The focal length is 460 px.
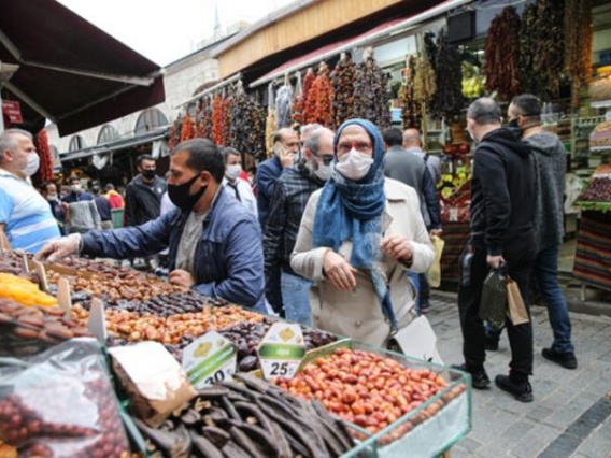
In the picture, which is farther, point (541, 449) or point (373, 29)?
point (373, 29)

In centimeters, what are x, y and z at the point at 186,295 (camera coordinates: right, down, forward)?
(-66, 37, 255)

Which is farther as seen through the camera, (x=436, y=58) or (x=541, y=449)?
(x=436, y=58)

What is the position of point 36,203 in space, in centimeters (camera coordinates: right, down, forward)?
(-232, -22, 394)

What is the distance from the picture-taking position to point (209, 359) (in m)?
1.44

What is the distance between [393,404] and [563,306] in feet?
10.3

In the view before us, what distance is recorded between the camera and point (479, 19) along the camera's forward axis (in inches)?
220

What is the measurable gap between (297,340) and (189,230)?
4.62 ft

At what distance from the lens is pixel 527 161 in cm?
341

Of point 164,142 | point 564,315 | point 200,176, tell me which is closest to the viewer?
point 200,176

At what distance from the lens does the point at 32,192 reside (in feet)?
13.0

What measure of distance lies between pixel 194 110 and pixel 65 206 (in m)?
3.37

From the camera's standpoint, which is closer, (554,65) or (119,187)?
(554,65)

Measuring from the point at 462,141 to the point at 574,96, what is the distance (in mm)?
1947

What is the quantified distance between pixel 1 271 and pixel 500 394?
3478 millimetres

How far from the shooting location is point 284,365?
1.61 metres

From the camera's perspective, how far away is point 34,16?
578 cm

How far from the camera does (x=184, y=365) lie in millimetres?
1388

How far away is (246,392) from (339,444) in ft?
1.11

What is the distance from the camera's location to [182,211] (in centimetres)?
288

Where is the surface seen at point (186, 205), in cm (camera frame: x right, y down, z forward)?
(-70, -14, 271)

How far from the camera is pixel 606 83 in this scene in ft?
17.8

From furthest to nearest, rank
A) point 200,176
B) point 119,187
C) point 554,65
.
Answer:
1. point 119,187
2. point 554,65
3. point 200,176
